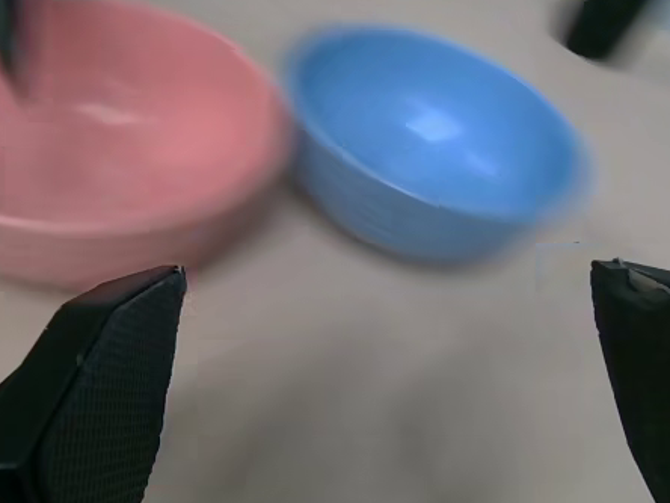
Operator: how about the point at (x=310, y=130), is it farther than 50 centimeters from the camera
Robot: No
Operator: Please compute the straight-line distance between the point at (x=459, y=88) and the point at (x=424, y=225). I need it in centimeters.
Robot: 11.6
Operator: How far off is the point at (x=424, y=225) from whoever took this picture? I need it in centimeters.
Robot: 22.1
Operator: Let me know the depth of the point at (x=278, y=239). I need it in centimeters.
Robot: 25.1
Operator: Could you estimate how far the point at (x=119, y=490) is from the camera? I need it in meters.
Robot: 0.075
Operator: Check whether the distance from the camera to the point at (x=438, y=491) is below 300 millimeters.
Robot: Yes
